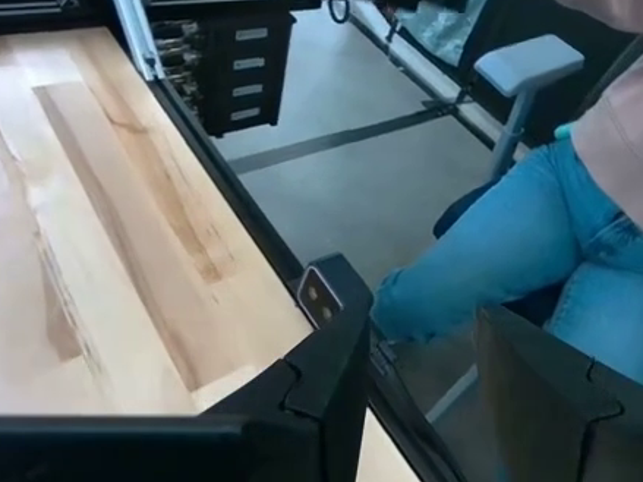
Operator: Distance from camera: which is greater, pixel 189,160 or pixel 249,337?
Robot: Pixel 189,160
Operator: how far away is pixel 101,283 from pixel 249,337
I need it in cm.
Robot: 11.3 cm
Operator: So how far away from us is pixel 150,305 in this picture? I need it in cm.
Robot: 35.4 cm
